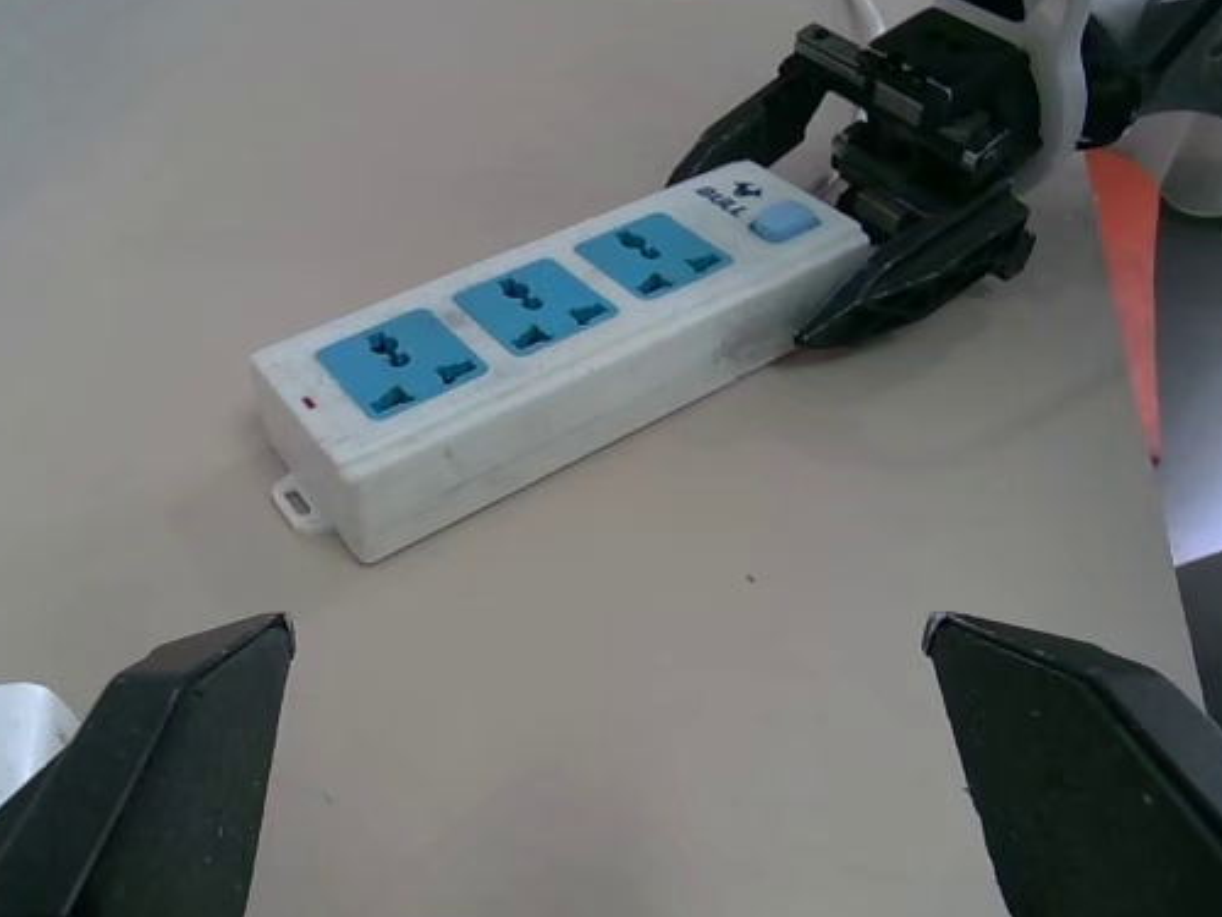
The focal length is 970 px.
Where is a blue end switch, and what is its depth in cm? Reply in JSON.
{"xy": [409, 358], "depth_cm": 23.9}
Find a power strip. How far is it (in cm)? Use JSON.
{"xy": [448, 394], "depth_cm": 23.1}
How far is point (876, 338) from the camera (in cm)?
29.8
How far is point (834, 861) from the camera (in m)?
0.19
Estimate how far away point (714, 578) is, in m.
0.24
